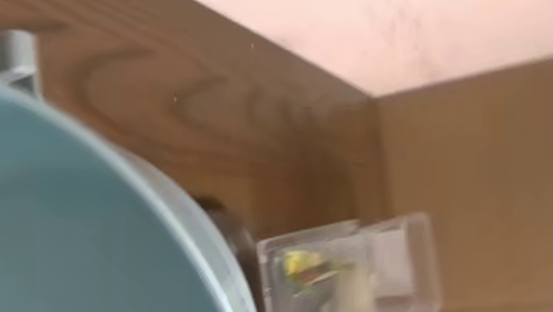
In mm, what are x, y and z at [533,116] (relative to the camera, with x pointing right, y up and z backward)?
(435, 66, -965)

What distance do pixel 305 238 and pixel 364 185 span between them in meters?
0.360

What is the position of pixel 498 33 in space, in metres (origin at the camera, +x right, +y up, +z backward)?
(0.302, 0.165, -0.782)

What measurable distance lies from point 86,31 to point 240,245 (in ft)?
0.701

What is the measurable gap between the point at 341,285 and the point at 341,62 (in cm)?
32.3

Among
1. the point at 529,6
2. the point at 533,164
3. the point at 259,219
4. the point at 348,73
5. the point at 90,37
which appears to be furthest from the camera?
the point at 533,164

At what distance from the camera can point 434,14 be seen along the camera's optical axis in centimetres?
66.4

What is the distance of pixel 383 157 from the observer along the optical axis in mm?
1054

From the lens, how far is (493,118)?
988 mm

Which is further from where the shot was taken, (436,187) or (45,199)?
(436,187)

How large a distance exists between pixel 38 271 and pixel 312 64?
2.205 feet

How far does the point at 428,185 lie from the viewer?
3.361 ft

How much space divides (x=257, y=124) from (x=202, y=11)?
127 mm

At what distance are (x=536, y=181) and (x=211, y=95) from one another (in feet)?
2.236

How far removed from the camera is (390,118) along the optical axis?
3.454ft

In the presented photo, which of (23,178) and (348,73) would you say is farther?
(348,73)

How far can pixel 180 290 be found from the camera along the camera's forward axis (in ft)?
0.421

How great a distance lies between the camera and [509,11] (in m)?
0.696

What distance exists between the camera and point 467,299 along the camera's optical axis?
99.5 cm

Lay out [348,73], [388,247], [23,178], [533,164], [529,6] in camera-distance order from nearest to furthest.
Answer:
1. [23,178]
2. [529,6]
3. [388,247]
4. [348,73]
5. [533,164]

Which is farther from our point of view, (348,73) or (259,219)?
(348,73)

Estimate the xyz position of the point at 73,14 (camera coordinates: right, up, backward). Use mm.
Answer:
(-131, 90, -362)

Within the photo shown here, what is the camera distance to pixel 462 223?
1.001 metres
